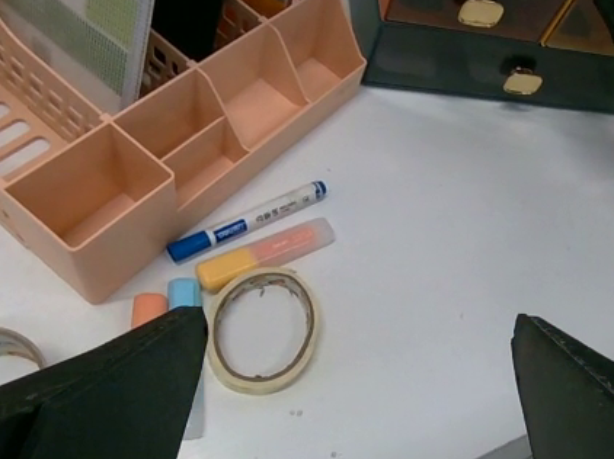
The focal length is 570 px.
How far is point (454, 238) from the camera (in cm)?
53.0
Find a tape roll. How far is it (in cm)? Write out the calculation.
Pixel: (256, 279)
Edges: (264, 269), (264, 394)
Size in pixels = 394 - 269 = 125 px
Physical size: about 9.8 cm
Distance from the camera = focal length * physical size / size in pixels = 570 * 9.8 / 125 = 44.7 cm
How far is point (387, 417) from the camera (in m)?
0.436
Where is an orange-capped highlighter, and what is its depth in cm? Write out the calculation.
Pixel: (312, 236)
Edges: (200, 280), (331, 228)
Size in pixels = sqrt((331 - 200)^2 + (280 - 228)^2) = 141 px
Physical size: about 11.8 cm
Distance from the camera = focal length * physical size / size in pixels = 570 * 11.8 / 141 = 47.7 cm
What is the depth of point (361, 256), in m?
0.495
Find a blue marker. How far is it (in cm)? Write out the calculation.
Pixel: (312, 192)
Edges: (169, 255), (327, 188)
Size in pixels = sqrt((327 - 169)^2 + (255 - 188)^2) = 172 px
Physical size: about 14.4 cm
Distance from the camera = focal length * physical size / size in pixels = 570 * 14.4 / 172 = 47.7 cm
